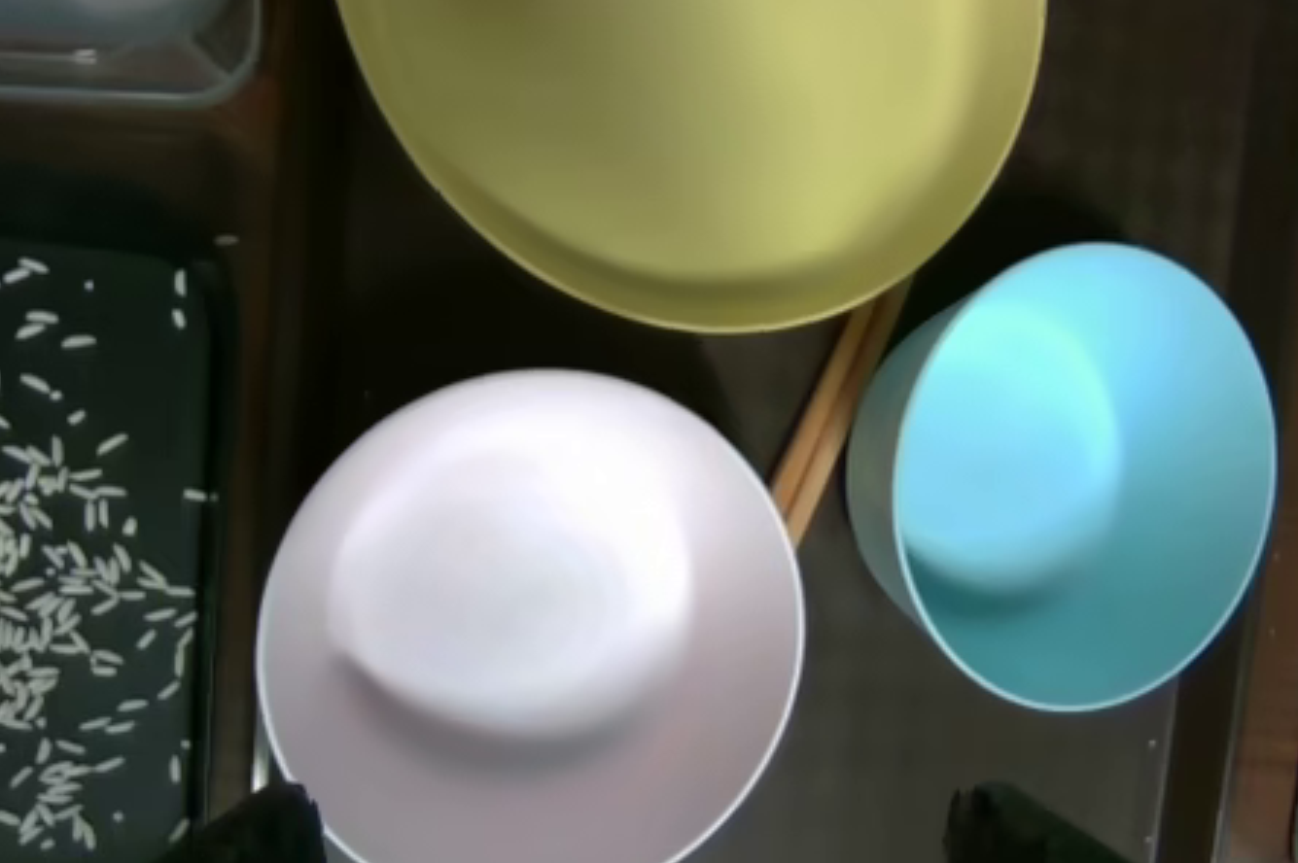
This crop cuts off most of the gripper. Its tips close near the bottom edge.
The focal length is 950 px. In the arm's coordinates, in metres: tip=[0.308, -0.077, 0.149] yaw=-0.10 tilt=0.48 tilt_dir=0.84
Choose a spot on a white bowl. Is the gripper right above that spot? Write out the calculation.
White bowl: at (538, 610)
Going straight down, the gripper lands at: (447, 585)
Offset right in the picture ~ 0.024 m
Offset up in the picture ~ -0.008 m
Picture right, in the arm's axes = (cos(yaw), sin(yaw)) = (cos(-0.10), sin(-0.10)) = (0.995, -0.100)
Picture up, in the arm's axes = (-sin(yaw), cos(yaw)) = (0.100, 0.995)
Move = offset right * picture right + offset up * picture up = 0.024 * (0.995, -0.100) + (-0.008) * (0.100, 0.995) = (0.023, -0.010) m
Target = tip + move = (0.308, -0.077) + (0.023, -0.010) = (0.331, -0.087) m
Distance to move = sqrt(0.023**2 + (-0.010)**2) = 0.025 m
Lined up (within 0.02 m)? 0.025 >= 0.02, so no
